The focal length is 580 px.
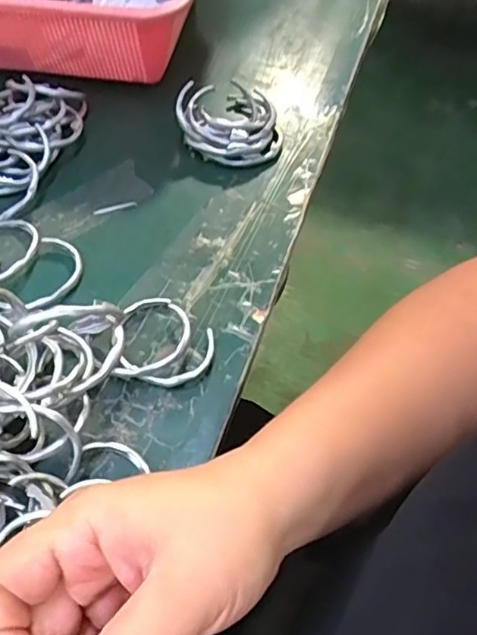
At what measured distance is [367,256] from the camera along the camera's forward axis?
130.8 cm

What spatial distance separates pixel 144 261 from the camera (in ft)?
1.32

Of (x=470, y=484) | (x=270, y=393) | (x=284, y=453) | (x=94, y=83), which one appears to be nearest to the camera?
(x=470, y=484)

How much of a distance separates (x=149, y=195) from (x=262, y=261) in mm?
103

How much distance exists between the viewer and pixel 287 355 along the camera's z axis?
1169 millimetres

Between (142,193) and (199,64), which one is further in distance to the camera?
(199,64)

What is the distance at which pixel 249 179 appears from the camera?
17.51 inches

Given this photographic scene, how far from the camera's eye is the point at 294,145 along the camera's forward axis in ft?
1.53

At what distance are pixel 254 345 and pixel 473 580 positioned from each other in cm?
20.3

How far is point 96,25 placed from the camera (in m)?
0.45

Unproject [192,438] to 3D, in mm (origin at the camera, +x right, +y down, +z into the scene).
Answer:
(-26, 69, 327)

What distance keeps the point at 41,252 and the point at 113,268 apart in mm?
54

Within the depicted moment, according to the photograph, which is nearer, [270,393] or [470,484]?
[470,484]

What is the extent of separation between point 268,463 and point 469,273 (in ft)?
0.56

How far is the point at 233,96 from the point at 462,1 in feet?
4.90

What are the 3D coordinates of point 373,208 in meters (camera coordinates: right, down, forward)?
(0.310, -0.253, 1.403)

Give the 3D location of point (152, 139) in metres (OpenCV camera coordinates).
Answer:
(-0.069, -0.142, 0.467)

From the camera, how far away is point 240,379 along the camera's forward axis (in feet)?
1.15

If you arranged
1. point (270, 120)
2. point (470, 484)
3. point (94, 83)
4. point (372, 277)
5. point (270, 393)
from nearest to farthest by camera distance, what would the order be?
point (470, 484), point (270, 120), point (94, 83), point (270, 393), point (372, 277)

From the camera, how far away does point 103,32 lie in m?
0.45

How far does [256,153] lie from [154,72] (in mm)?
124

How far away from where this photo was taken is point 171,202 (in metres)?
0.43

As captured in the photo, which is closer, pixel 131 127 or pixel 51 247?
pixel 51 247
